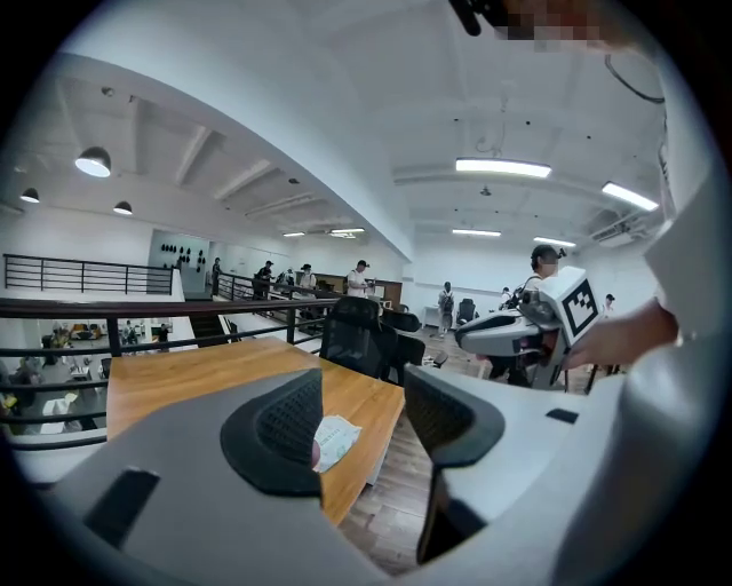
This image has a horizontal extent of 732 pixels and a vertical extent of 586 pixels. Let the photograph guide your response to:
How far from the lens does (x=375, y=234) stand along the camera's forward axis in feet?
10.34

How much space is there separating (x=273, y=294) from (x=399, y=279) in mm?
3892

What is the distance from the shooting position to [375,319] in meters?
0.98

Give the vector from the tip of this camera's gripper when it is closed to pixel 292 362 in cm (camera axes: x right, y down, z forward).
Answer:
(-39.6, 35.3, 74.5)

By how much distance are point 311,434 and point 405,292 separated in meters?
5.88

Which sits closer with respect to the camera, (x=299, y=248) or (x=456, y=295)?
(x=456, y=295)

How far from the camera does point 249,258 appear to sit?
530.5 cm

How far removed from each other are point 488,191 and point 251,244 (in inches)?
264.29

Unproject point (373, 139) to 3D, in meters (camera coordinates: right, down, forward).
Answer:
(0.157, -2.412, 2.289)

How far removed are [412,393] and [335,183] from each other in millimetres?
2046

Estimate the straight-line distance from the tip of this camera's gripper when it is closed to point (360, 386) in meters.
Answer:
0.76

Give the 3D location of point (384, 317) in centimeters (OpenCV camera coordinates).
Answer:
(16.8, 24.0, 135.6)

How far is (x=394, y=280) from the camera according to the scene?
5.80 m

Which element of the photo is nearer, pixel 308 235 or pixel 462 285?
pixel 462 285

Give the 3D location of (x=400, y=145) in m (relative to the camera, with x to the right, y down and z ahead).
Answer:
(0.624, -2.385, 2.391)

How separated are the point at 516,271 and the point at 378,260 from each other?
4661 mm

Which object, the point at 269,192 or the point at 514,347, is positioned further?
the point at 269,192

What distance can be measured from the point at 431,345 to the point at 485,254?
11.574 ft

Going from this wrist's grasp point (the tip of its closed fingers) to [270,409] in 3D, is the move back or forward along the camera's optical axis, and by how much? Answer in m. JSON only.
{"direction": "back", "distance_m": 0.057}

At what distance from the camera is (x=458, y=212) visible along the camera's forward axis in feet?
13.76

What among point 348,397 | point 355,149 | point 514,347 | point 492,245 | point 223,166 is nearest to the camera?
point 514,347

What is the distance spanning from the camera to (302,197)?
4241mm

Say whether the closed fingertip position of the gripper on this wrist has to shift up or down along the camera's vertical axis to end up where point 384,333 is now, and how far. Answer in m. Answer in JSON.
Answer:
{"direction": "down", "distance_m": 0.207}

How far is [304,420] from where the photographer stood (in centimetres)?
7.3

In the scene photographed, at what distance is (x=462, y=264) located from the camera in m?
5.15

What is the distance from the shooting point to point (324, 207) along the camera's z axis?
4.82 meters

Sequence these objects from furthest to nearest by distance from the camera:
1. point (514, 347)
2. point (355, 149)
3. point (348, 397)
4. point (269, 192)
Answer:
point (269, 192), point (355, 149), point (348, 397), point (514, 347)
